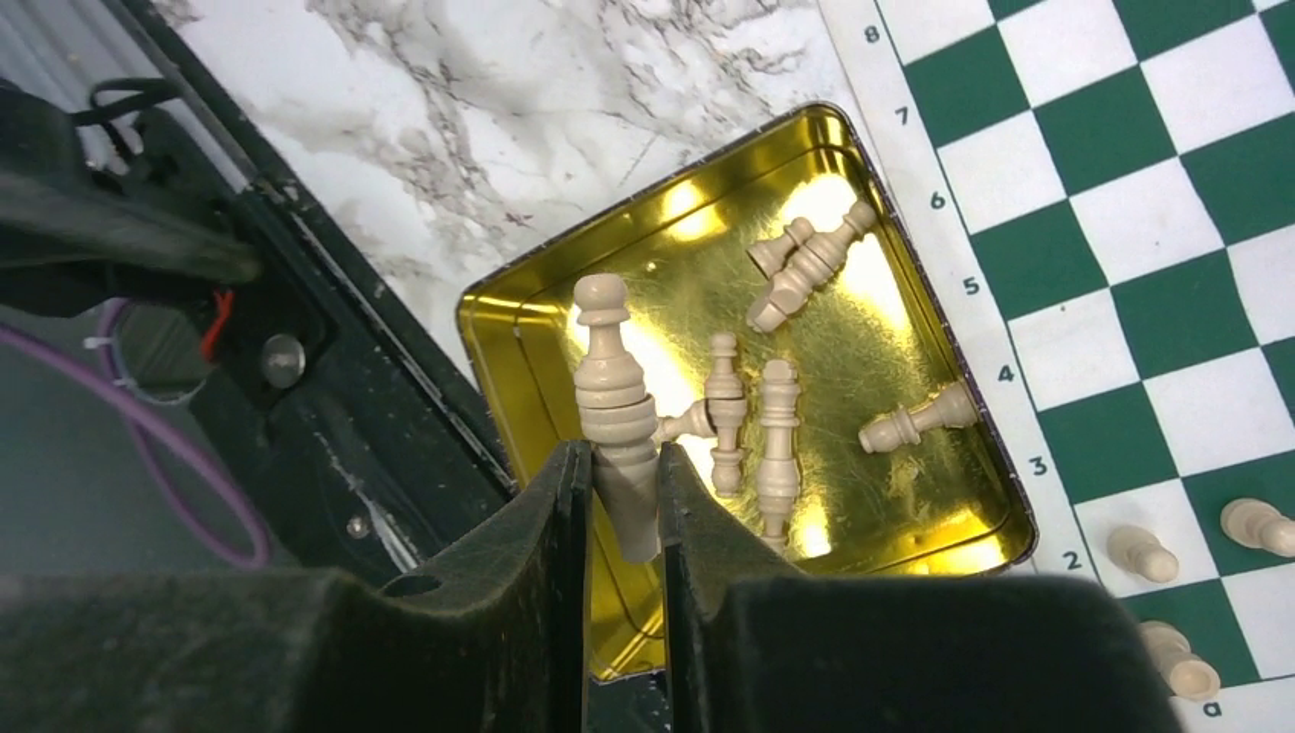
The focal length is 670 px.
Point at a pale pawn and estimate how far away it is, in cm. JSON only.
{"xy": [946, 411], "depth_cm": 24.7}
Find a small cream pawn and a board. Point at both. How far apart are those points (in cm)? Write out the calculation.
Small cream pawn: at (1135, 550), depth ≈ 22.9 cm
Board: at (1077, 122), depth ≈ 24.7 cm
Gap in the image plane ≈ 15.6 cm
Depth gap = 24.7 − 22.9 = 1.8 cm
Distance = √(gap in the image plane² + depth gap²) = √(15.6² + 1.8²) = 15.7 cm
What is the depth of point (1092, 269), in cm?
24.5
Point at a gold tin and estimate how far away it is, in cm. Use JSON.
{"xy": [915, 510], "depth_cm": 26.3}
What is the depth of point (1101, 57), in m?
0.24
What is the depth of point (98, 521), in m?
0.41
